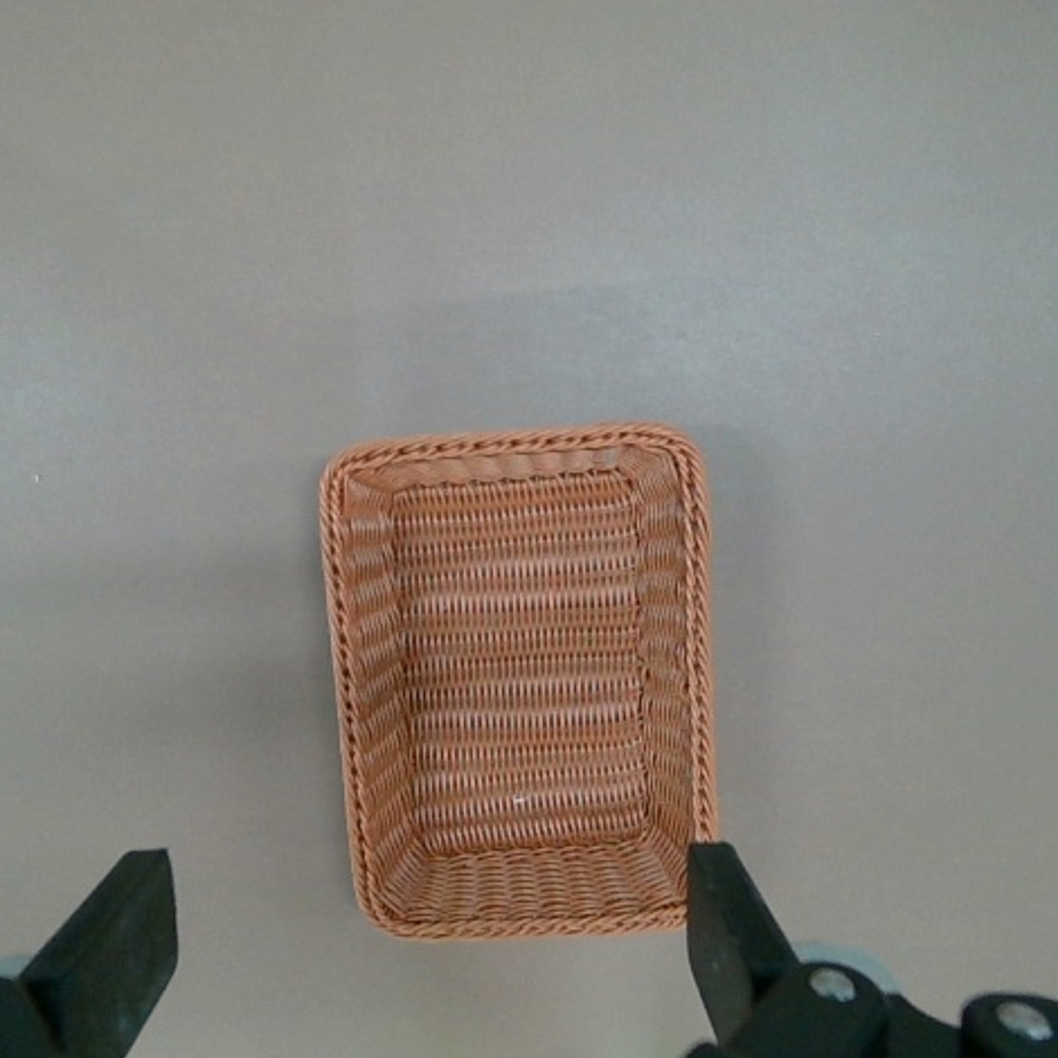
How wide should I open the fingers to get around the wicker basket at (516, 575)? Round it.
Answer: roughly 24 centimetres
What's the distance to the wicker basket at (516, 575) from the camera position? Round it.
Answer: roughly 60 centimetres
